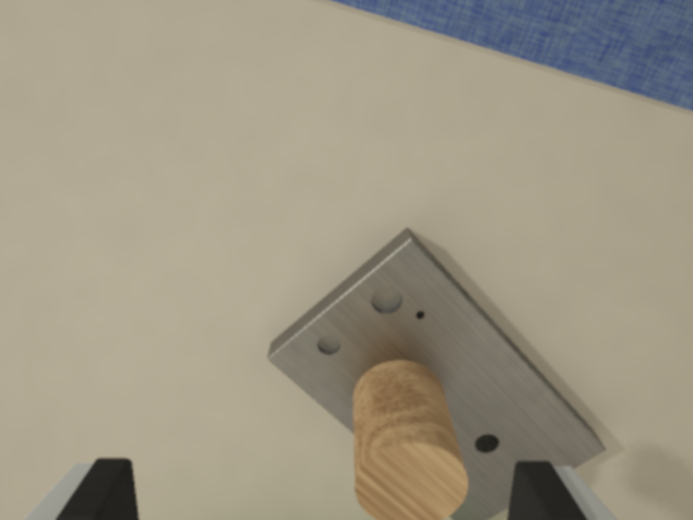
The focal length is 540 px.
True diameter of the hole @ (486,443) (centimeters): 1.3 cm
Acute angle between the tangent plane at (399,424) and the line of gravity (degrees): 0°
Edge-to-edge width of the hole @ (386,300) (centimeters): 1.4 cm
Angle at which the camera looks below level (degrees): 68°
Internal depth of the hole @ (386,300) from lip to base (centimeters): 0.5 cm
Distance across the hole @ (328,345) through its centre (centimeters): 1.1 cm
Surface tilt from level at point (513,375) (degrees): 0°
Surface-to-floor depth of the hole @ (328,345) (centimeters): 0.4 cm
